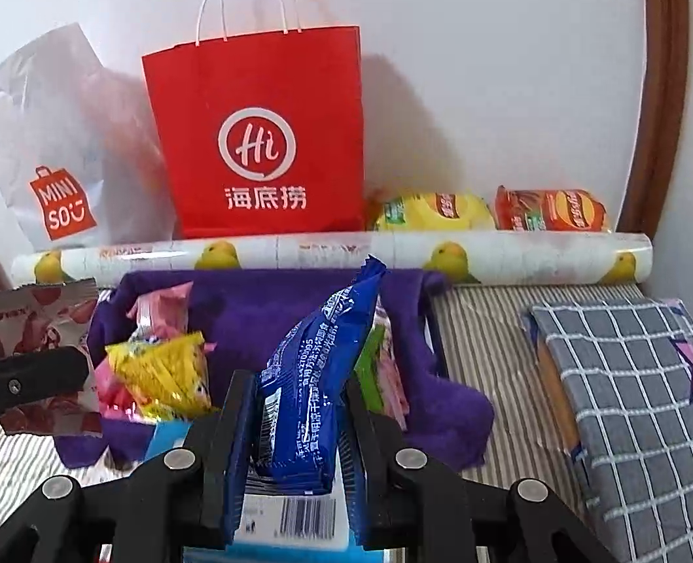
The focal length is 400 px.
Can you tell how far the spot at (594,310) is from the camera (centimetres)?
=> ~36.6cm.
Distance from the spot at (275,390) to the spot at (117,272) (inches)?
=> ~16.4in.
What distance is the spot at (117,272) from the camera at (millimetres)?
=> ~424mm.
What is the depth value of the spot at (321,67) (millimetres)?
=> ~355mm.
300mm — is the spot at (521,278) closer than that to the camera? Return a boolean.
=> False
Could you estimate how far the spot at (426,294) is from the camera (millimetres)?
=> ~392mm.
